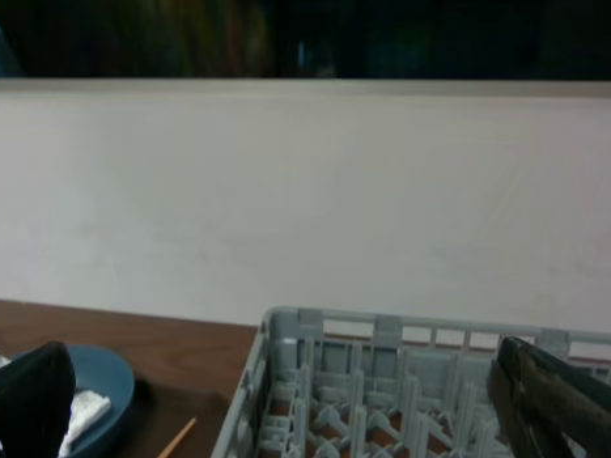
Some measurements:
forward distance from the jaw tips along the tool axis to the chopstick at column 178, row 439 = 24.0cm
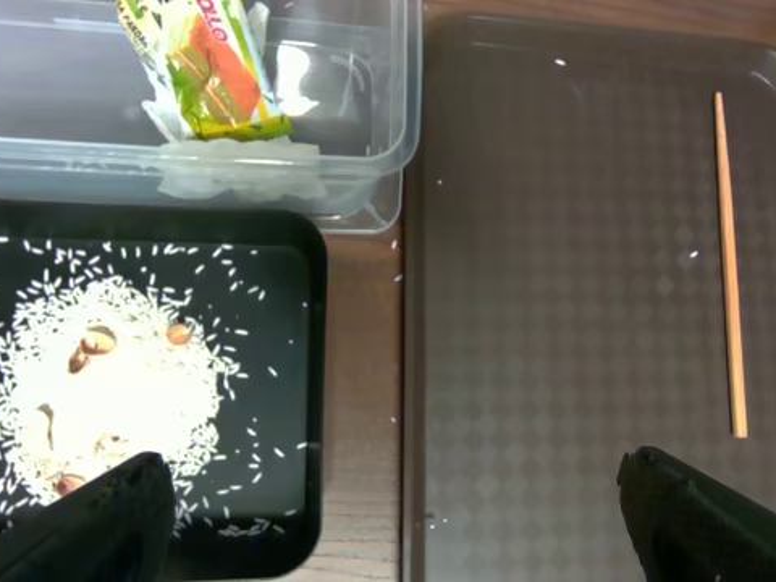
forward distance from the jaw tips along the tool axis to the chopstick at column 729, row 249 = 26.3cm
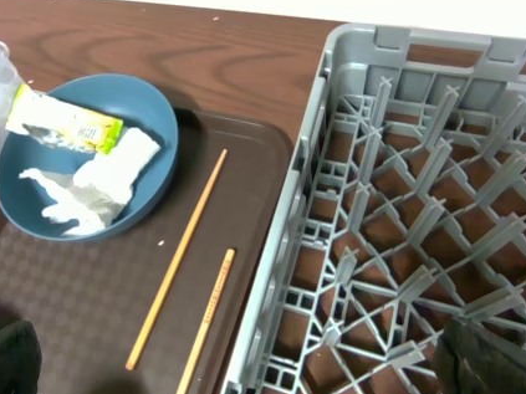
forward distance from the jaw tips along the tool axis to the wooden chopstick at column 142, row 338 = 21.4cm
